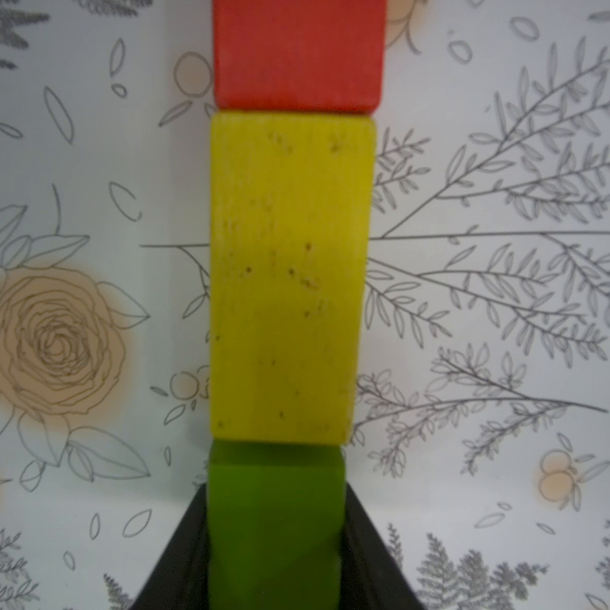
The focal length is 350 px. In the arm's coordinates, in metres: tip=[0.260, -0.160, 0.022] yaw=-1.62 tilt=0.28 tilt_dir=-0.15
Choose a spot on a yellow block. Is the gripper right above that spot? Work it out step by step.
Yellow block: at (268, 234)
Spot straight below the gripper: (268, 498)
Error right in the picture ≈ 0.000 m
Error up in the picture ≈ 0.067 m
Picture right, in the arm's axes = (cos(yaw), sin(yaw)) = (cos(-1.62), sin(-1.62)) = (-0.049, -0.999)
Picture up, in the arm's axes = (-sin(yaw), cos(yaw)) = (0.999, -0.049)
Move = error right × picture right + error up × picture up = 0.000 × (-0.049, -0.999) + 0.067 × (0.999, -0.049) = (0.067, -0.003) m
Target = tip + move = (0.260, -0.160) + (0.067, -0.003) = (0.327, -0.163) m
Distance to move = √(0.067² + (-0.003)²) = 0.067 m
Lined up (within 0.02 m)? 0.067 ≥ 0.02, so no
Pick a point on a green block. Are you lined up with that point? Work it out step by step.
Green block: at (275, 485)
Spot straight below the gripper: (268, 498)
Error right in the picture ≈ 0.000 m
Error up in the picture ≈ 0.019 m
Picture right, in the arm's axes = (cos(yaw), sin(yaw)) = (cos(-1.62), sin(-1.62)) = (-0.049, -0.999)
Picture up, in the arm's axes = (-sin(yaw), cos(yaw)) = (0.999, -0.049)
Move = error right × picture right + error up × picture up = 0.000 × (-0.049, -0.999) + 0.019 × (0.999, -0.049) = (0.019, -0.001) m
Target = tip + move = (0.260, -0.160) + (0.019, -0.001) = (0.279, -0.161) m
Distance to move = √(0.019² + (-0.001)²) = 0.019 m
Lined up (within 0.02 m)? 0.019 < 0.02, so yes
